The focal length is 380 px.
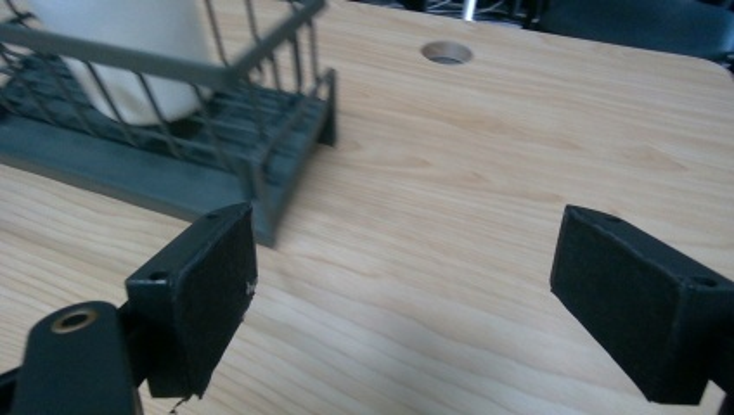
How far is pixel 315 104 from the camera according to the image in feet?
0.753

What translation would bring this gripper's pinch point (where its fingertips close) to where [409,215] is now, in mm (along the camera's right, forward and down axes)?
(17, 110, -2)

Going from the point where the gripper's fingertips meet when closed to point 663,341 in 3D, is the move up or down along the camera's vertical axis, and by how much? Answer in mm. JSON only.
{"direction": "down", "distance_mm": 17}

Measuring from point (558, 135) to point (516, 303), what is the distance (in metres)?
0.152

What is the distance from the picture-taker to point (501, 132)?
27.8 centimetres

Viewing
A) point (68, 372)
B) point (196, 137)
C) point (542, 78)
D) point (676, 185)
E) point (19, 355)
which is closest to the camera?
point (68, 372)

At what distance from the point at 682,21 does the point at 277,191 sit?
1041 mm

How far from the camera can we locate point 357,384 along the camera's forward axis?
159mm

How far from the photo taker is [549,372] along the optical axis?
0.537 ft

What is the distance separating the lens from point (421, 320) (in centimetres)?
17.9

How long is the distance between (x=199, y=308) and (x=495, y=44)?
15.53 inches

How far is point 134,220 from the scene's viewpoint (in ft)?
0.709

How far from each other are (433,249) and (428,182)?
0.173ft

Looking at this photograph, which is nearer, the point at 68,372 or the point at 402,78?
the point at 68,372

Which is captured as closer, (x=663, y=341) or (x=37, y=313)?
(x=663, y=341)

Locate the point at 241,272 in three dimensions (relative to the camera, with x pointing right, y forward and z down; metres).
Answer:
(-0.029, 0.086, 0.015)

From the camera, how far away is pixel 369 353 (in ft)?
0.551

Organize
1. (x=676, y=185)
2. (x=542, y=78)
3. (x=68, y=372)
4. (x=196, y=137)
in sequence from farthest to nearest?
(x=542, y=78) → (x=676, y=185) → (x=196, y=137) → (x=68, y=372)

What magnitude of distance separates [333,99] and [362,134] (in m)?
0.044

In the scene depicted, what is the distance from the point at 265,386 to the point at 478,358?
93mm

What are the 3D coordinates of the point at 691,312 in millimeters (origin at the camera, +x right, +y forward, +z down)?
(54, 62, 17)

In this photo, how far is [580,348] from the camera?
0.171 m

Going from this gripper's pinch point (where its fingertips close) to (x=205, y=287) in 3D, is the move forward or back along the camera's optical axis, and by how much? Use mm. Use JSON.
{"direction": "back", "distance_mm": 42}

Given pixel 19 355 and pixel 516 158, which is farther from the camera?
pixel 516 158

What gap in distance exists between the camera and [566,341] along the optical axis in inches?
6.82

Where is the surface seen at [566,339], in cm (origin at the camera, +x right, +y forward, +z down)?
(9.3, 17.4, 6.2)

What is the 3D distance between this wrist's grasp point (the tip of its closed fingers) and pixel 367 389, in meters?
0.084
